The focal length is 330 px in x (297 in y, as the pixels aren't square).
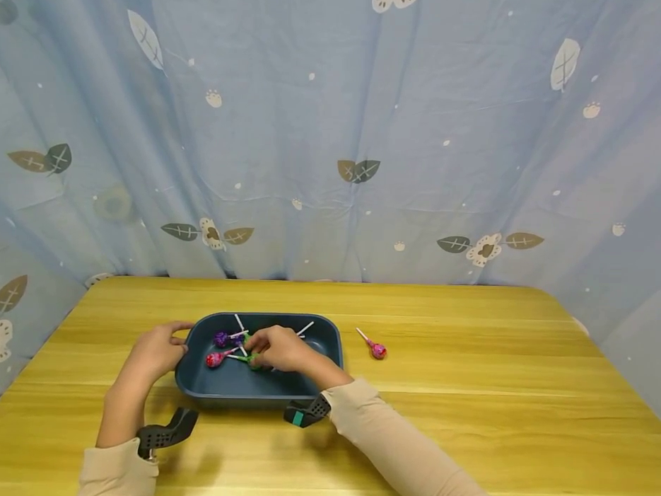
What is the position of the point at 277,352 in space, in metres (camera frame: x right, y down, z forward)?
(-0.076, 0.166, 0.473)

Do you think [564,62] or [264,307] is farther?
[264,307]

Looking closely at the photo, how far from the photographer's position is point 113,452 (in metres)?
0.329

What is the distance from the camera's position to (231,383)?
1.723 ft

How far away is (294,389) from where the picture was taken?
1.673ft

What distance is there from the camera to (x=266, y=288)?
2.364ft

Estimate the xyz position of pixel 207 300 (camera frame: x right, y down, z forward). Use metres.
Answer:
(-0.257, 0.120, 0.677)

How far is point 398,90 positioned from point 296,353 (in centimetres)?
44.6

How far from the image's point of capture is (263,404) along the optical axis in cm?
49.3

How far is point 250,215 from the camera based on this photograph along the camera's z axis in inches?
24.76

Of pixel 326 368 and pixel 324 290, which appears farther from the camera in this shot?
pixel 324 290

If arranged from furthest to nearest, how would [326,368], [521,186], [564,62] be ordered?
[521,186]
[564,62]
[326,368]

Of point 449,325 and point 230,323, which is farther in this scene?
point 449,325

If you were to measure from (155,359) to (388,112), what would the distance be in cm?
50.3

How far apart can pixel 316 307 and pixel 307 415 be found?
294mm

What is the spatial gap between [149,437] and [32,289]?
1.226 ft

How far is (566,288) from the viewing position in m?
0.711

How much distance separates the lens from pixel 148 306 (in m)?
0.647

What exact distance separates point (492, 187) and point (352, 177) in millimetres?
248

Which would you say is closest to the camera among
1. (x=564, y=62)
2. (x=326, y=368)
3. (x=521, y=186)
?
(x=326, y=368)

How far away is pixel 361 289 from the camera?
2.422ft

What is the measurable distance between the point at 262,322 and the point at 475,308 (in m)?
0.437

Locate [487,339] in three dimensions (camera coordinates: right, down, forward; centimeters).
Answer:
(29.2, 19.1, 64.7)
